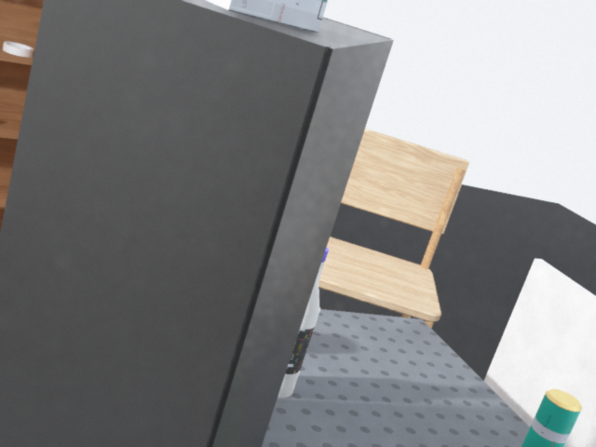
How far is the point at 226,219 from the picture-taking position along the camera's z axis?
20.85 inches

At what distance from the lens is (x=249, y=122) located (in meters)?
0.510

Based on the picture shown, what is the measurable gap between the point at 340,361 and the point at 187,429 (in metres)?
0.750

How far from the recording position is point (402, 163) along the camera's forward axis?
2.540m

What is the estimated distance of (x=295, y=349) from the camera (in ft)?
3.667

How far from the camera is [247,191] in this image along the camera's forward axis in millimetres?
522

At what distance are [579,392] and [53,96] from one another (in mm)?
1267

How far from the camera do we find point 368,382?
126.7cm

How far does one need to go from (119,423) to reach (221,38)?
297 mm

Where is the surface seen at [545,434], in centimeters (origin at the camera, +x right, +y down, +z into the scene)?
(34.8, 29.7, 109.6)

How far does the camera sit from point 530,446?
3.652 feet

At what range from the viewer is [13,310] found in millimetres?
586

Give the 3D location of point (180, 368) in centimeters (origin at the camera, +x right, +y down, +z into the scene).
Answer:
(-8.6, 10.5, 56.6)

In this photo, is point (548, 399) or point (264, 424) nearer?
point (264, 424)

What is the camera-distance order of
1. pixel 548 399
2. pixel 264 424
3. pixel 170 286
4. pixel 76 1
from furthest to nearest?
pixel 548 399
pixel 264 424
pixel 170 286
pixel 76 1

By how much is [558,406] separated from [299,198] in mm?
678

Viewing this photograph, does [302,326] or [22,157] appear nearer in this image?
[22,157]

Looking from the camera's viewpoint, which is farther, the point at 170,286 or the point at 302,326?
the point at 302,326

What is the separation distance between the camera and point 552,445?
1096 mm

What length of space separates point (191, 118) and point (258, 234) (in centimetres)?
8.9

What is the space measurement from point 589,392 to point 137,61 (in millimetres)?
1243

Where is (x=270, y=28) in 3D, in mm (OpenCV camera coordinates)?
(-18, -124, 497)

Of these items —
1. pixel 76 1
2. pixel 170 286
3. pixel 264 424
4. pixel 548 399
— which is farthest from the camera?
pixel 548 399
